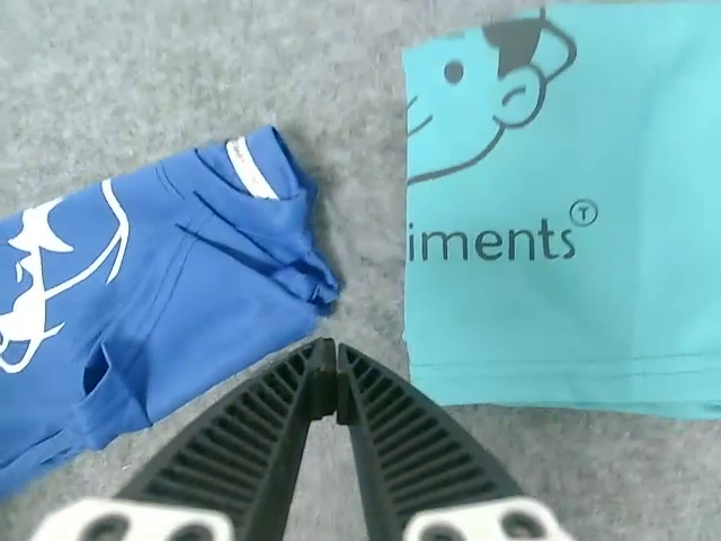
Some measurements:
The distance separating the blue shirt at (168, 303) and the folded teal shirt at (563, 227) is roughly 19.7 centimeters.
Of the two, the folded teal shirt at (563, 227) and the point at (47, 513), the farther is the point at (47, 513).
The camera's distance to the point at (233, 86) comes out to 30.1 centimeters.
